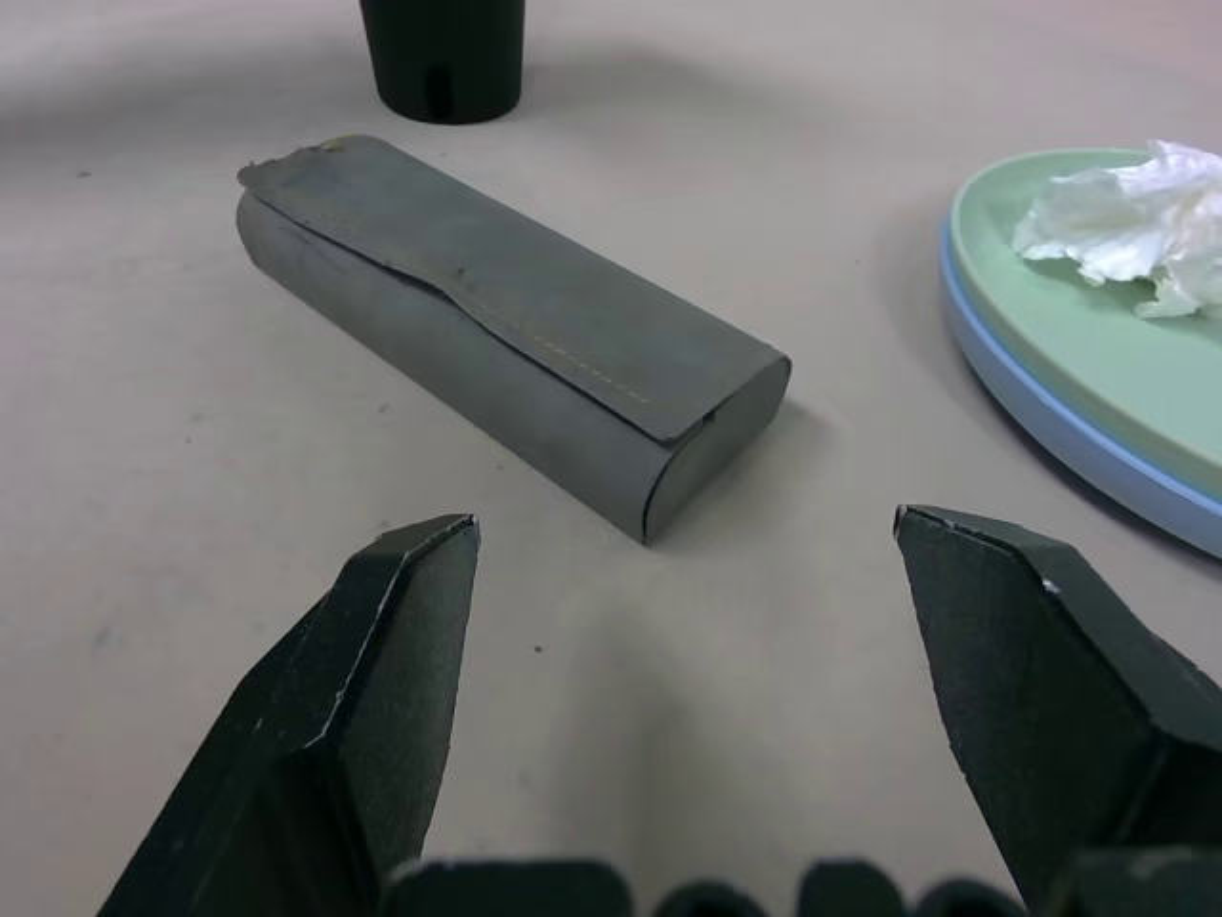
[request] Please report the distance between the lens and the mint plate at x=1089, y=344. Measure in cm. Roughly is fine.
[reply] 22 cm.
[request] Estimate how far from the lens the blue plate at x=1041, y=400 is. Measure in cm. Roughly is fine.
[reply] 17 cm.
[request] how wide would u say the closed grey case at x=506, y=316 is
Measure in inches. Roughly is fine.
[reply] 2 in.
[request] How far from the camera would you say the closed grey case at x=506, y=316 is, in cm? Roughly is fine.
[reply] 17 cm.
